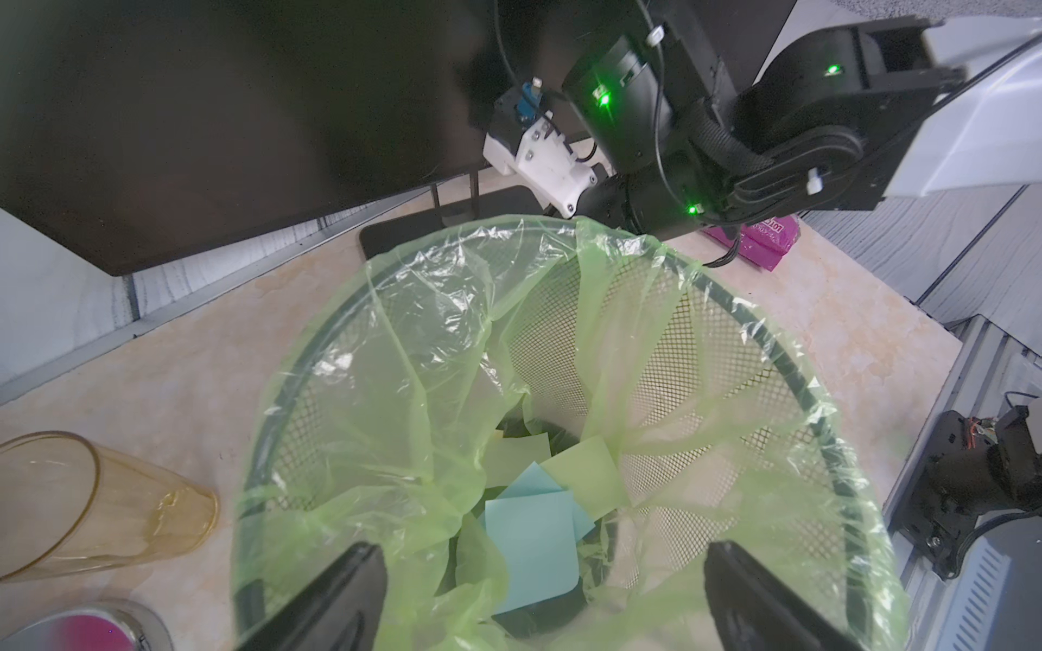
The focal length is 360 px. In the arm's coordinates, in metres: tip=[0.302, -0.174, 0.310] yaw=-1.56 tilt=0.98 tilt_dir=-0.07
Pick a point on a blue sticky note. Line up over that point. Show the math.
Blue sticky note: pixel (529, 530)
Spot straight below the gripper: (495, 549)
Gap right in the picture ≈ 0.023 m
Gap up in the picture ≈ 0.012 m
Picture right, in the arm's axes = (cos(yaw), sin(yaw)) = (cos(-1.56), sin(-1.56)) = (0.011, -1.000)
Picture up, in the arm's axes = (-sin(yaw), cos(yaw)) = (1.000, 0.011)
Move = gap right * picture right + gap up * picture up = 0.023 * (0.011, -1.000) + 0.012 * (1.000, 0.011) = (0.012, -0.023) m
New position = tip + move = (0.302, -0.174) + (0.012, -0.023) = (0.314, -0.197) m
Length of the move = sqrt(0.012^2 + (-0.023)^2) = 0.026 m
Lined up already (within 0.02 m)? 0.026 >= 0.02, so no
